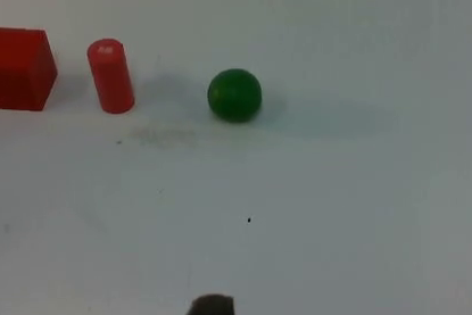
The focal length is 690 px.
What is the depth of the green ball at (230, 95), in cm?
54.9
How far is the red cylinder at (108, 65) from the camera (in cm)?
58.9
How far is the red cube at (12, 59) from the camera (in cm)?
56.9
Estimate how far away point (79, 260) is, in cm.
48.5
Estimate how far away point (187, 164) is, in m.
0.544
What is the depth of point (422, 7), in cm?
68.1
